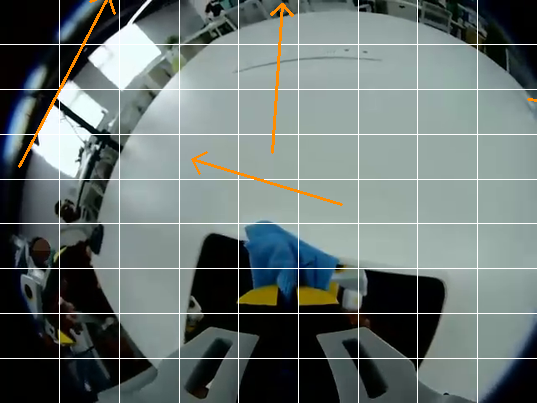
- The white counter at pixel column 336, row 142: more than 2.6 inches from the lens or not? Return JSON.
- {"answer": true}
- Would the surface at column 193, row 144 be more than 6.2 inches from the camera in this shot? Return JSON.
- {"answer": true}
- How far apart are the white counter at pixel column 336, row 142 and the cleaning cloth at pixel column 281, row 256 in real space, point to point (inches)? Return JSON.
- {"answer_in": 5}
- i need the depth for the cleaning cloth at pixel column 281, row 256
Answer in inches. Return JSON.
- {"answer_in": 4}
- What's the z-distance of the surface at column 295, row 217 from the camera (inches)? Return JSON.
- {"answer_in": 6}
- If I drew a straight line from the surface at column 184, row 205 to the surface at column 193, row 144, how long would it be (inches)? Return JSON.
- {"answer_in": 4}
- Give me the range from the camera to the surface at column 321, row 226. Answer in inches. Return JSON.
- {"answer_in": 6}
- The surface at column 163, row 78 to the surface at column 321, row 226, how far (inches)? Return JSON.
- {"answer_in": 186}
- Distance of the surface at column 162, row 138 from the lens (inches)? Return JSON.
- {"answer_in": 12}
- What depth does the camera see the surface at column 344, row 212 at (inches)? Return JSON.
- {"answer_in": 5}
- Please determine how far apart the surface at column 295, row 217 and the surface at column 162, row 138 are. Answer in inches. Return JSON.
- {"answer_in": 13}
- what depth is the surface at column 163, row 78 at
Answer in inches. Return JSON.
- {"answer_in": 103}
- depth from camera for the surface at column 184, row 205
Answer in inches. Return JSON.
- {"answer_in": 8}
